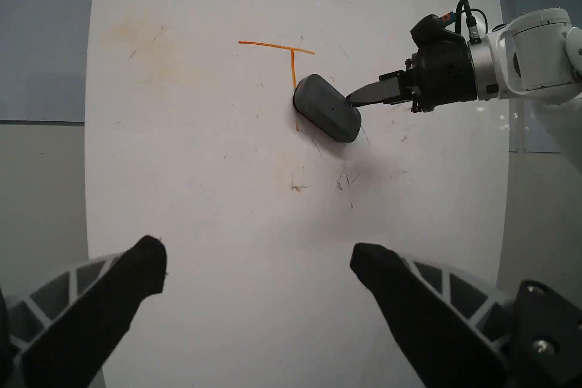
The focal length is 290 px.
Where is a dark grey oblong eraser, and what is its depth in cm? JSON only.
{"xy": [319, 101], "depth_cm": 39.7}
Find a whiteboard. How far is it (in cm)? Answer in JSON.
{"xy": [263, 358], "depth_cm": 40.6}
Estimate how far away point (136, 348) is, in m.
0.31
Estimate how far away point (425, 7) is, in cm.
56.6
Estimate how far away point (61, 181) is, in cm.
50.5
